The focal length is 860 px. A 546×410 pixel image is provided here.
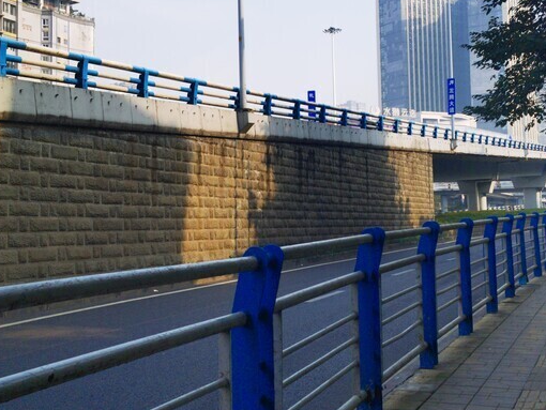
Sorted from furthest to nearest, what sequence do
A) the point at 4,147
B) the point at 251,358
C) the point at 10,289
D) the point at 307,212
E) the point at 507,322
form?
the point at 307,212 → the point at 4,147 → the point at 507,322 → the point at 251,358 → the point at 10,289

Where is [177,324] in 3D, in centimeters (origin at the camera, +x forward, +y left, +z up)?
(1083, 118, -148)

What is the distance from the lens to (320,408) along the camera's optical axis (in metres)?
6.69

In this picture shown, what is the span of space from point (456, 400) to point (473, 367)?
4.35 ft

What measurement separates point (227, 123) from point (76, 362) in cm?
1979

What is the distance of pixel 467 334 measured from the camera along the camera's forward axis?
9.46m

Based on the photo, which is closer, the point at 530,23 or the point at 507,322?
the point at 507,322

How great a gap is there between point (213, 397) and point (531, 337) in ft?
13.3

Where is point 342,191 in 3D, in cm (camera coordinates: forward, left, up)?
(2969, -239, 49)

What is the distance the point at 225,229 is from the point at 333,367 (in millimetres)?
14521

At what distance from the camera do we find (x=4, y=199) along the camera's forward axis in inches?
591

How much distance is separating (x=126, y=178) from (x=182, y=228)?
2549 mm

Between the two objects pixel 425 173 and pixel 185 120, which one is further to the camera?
pixel 425 173

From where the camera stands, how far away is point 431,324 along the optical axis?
7.69m

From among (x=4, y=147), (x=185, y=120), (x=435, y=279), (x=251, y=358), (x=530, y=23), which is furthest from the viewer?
(x=530, y=23)

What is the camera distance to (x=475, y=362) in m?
7.94

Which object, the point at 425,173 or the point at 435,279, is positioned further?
the point at 425,173

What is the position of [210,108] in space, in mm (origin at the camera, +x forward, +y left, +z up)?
(21572, 1575, 2429)

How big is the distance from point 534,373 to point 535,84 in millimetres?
25710

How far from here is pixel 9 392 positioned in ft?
7.90

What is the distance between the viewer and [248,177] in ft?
77.4

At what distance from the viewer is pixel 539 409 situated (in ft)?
20.4

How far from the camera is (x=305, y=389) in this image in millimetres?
7138
